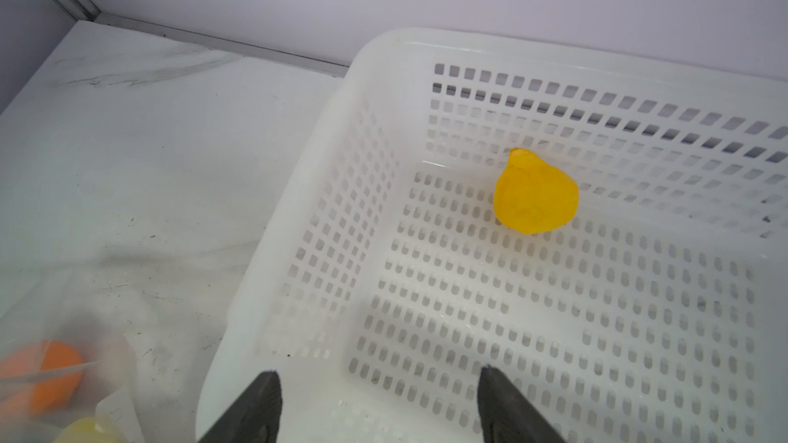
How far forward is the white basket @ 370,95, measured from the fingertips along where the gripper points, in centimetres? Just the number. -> 15.6
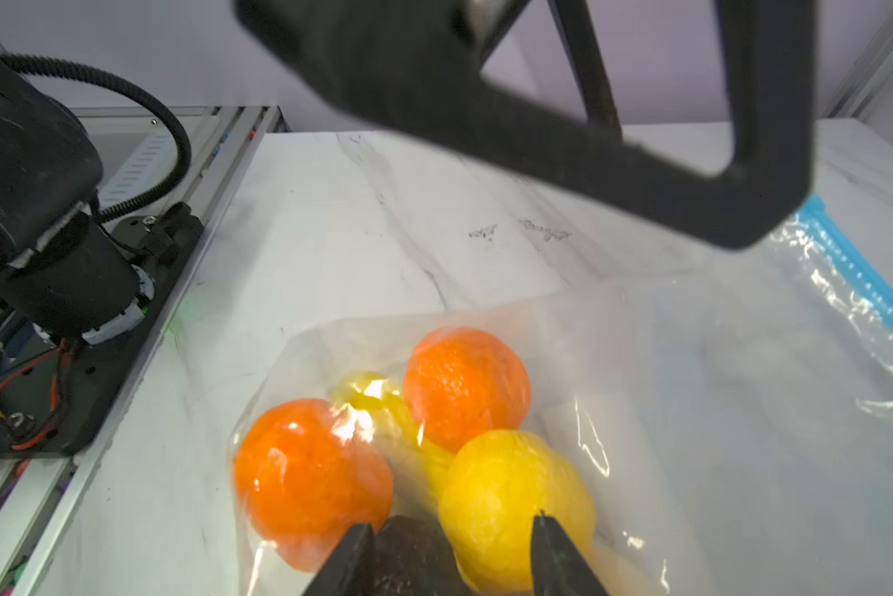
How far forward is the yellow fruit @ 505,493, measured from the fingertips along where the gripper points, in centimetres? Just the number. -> 2.5
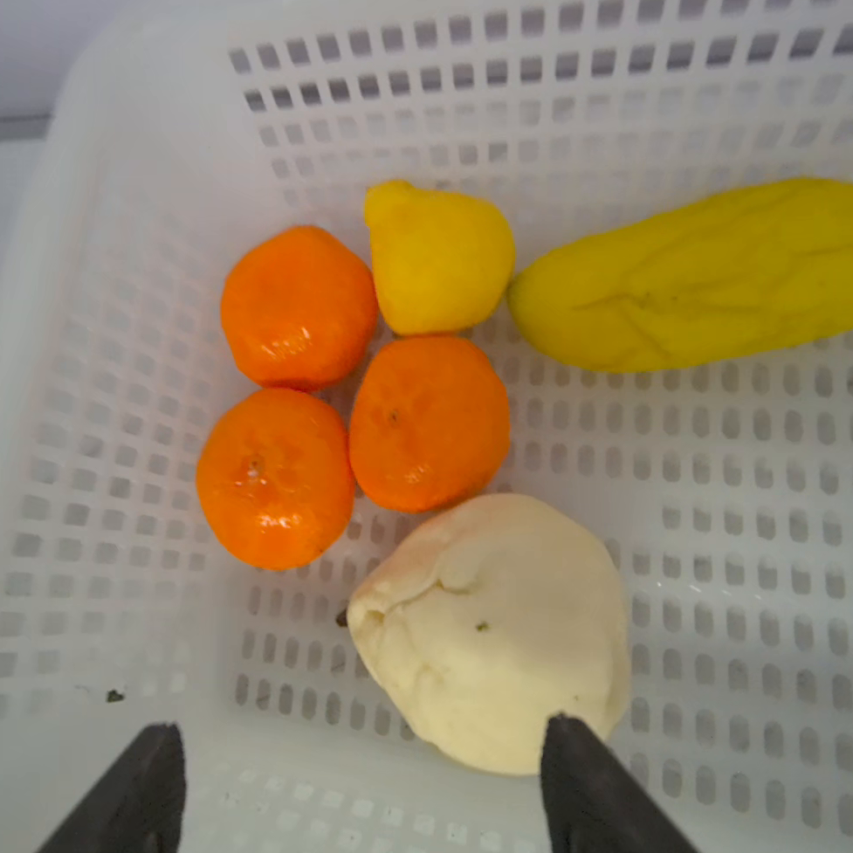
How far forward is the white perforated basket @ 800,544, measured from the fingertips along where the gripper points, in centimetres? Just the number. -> 9.3
